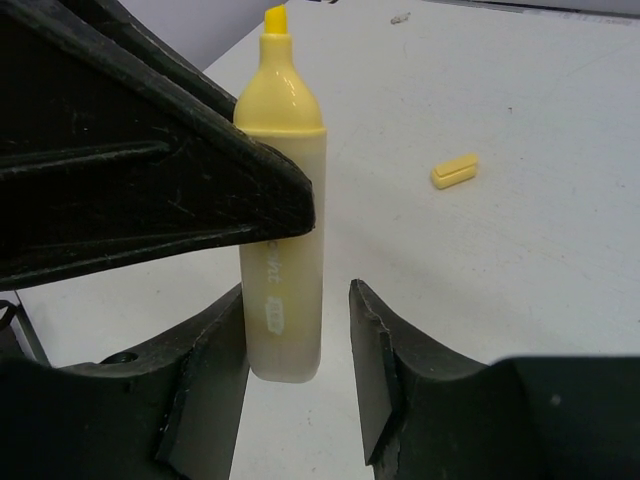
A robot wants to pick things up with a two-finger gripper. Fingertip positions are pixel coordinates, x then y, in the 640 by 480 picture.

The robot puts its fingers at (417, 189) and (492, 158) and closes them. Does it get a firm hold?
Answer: Yes

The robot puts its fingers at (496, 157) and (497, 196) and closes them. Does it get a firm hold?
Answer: No

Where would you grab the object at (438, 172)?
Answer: [[443, 160], [467, 192]]

